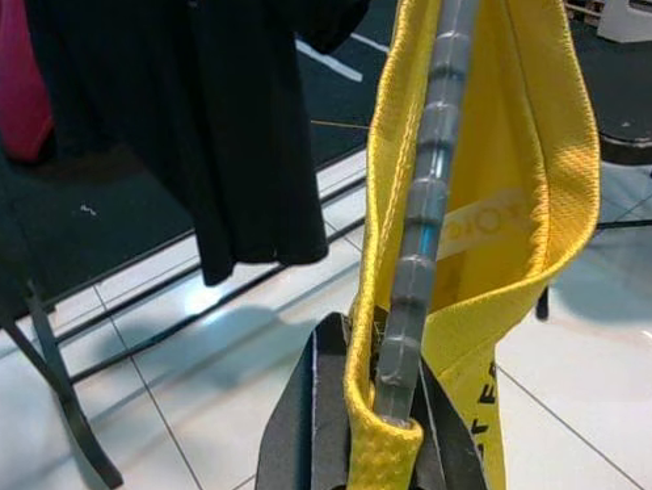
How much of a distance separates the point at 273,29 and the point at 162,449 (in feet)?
2.420

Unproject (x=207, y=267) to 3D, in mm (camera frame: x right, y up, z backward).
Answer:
(-204, -38, -918)

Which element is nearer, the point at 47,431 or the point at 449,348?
the point at 449,348

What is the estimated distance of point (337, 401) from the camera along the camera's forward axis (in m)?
0.075

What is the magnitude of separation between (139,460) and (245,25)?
0.754 m

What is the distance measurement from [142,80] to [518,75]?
0.697 metres

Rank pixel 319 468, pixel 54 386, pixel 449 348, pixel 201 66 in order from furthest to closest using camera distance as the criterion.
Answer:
pixel 54 386 > pixel 201 66 > pixel 449 348 > pixel 319 468

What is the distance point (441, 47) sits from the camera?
7.4 cm

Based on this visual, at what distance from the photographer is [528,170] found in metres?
0.128

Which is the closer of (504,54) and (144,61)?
(504,54)

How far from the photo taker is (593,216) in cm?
11.5

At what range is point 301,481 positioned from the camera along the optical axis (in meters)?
0.067

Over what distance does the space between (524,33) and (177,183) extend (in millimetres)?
773

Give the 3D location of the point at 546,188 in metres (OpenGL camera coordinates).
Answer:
(0.051, 0.013, -0.125)

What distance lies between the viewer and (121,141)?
833 millimetres

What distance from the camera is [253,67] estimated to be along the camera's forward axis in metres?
0.693

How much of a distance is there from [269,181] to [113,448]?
0.581 m

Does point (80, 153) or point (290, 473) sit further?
point (80, 153)

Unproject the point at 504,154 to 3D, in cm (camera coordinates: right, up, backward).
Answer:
(4.4, 2.2, -13.2)

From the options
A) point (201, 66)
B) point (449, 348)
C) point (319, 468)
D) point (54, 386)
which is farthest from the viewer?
point (54, 386)

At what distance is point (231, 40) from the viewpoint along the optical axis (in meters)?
0.667

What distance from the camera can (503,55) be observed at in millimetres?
125
